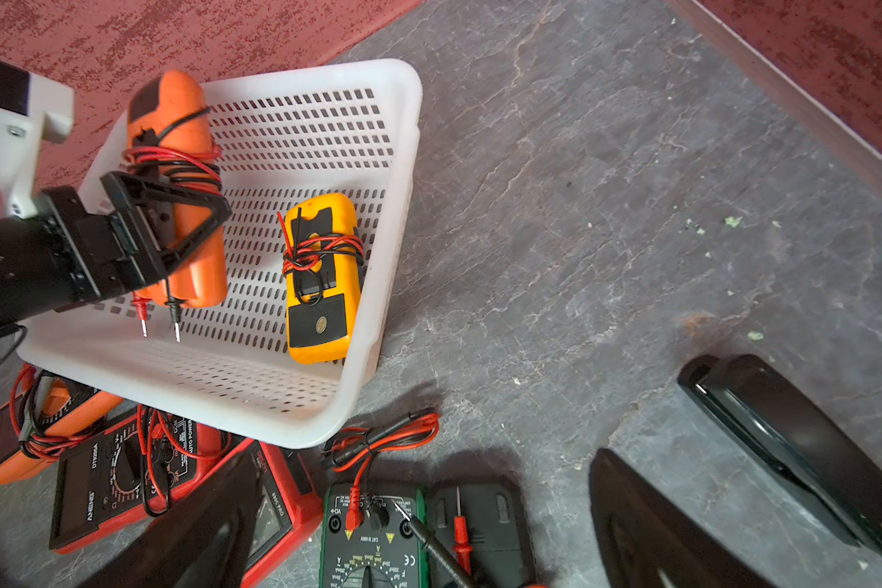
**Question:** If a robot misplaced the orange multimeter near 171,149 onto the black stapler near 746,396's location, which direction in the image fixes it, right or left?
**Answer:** left

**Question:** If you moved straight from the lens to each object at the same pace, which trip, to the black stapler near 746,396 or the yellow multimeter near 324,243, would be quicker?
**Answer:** the black stapler

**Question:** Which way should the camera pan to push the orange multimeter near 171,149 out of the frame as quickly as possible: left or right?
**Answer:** right

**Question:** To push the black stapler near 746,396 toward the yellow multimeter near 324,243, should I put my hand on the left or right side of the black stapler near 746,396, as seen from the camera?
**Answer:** right

